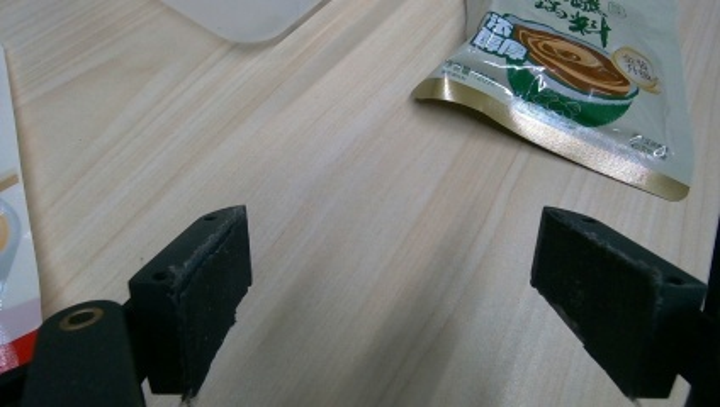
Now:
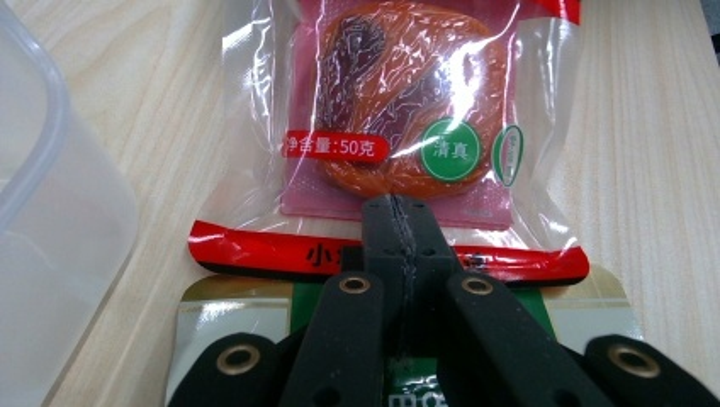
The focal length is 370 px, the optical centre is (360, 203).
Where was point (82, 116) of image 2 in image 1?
out of view
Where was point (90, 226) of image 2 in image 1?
out of view
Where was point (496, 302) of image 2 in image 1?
on the gripper
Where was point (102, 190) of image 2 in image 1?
out of view
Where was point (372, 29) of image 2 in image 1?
out of view
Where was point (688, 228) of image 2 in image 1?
out of view
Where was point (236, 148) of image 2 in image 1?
out of view
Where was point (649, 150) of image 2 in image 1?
out of view
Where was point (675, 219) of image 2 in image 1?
out of view
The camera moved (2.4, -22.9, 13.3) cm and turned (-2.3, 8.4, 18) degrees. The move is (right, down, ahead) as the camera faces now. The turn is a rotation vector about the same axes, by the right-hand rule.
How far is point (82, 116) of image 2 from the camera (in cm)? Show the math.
In image 1: out of view, so can't triangulate
Estimated depth: about 12.7 cm
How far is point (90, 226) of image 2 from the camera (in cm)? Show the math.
In image 1: out of view, so can't triangulate
Estimated depth: about 9.6 cm
